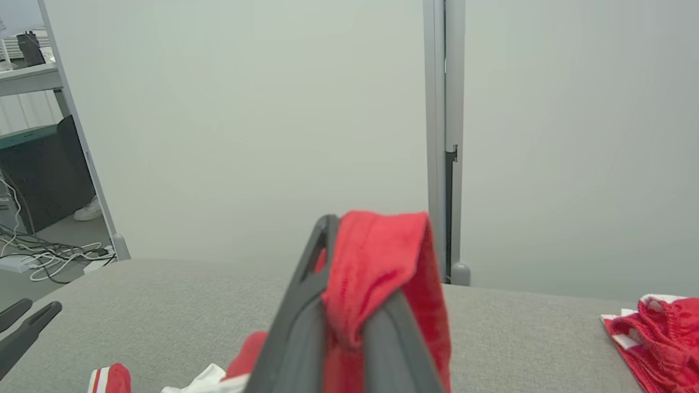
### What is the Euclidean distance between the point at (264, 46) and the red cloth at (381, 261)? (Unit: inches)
30.4

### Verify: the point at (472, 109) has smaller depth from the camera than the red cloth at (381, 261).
no

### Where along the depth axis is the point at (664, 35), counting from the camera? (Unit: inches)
21.1

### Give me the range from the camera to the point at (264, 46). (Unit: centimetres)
75.6

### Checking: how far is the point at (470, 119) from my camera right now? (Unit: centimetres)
67.3

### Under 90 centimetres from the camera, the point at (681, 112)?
yes

